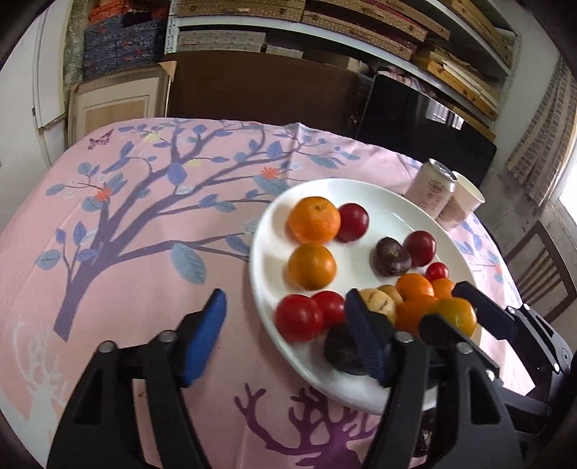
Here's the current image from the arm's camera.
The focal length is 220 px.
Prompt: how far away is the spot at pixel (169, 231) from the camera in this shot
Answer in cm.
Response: 19.6 cm, roughly.

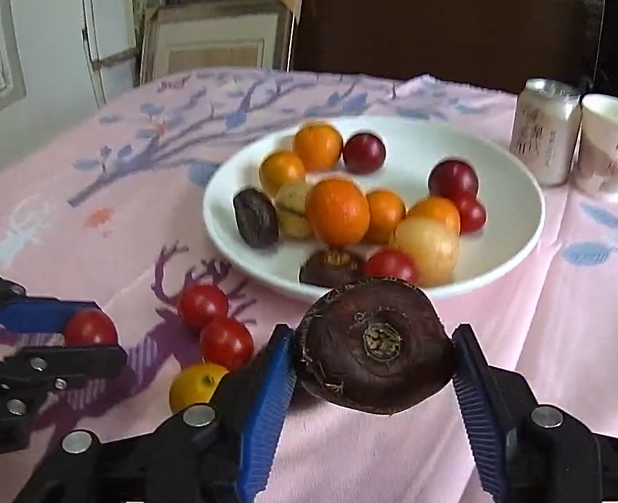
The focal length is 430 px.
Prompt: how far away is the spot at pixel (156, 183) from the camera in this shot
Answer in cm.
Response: 40.8 cm, roughly.

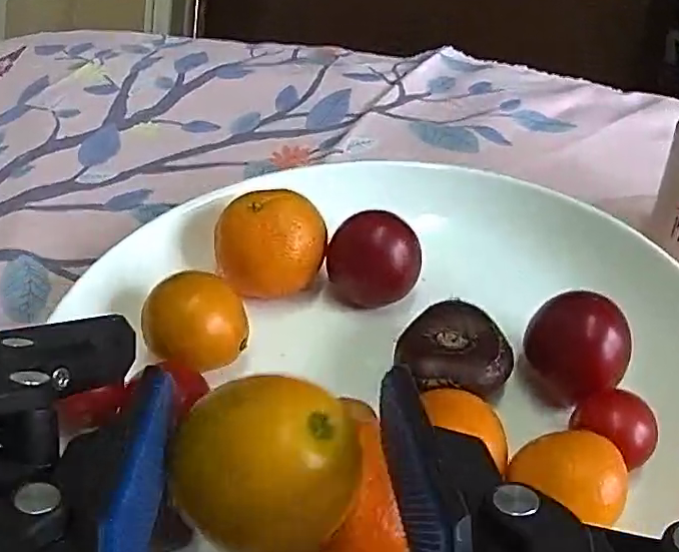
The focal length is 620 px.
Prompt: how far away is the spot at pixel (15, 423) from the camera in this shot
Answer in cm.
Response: 9.4 cm, roughly.

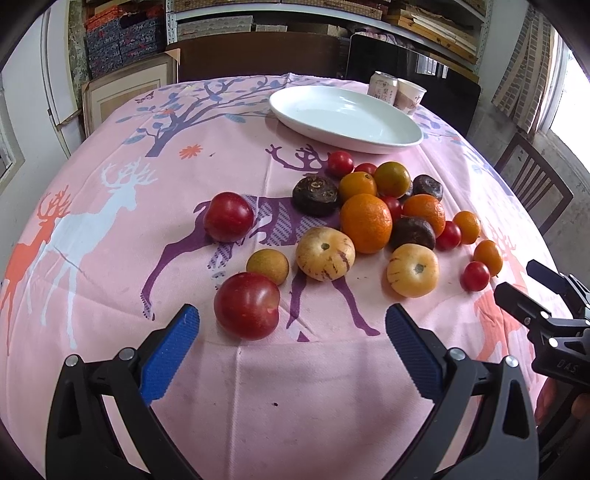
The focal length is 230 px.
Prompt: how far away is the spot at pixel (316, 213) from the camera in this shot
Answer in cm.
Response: 20.1 cm, roughly.

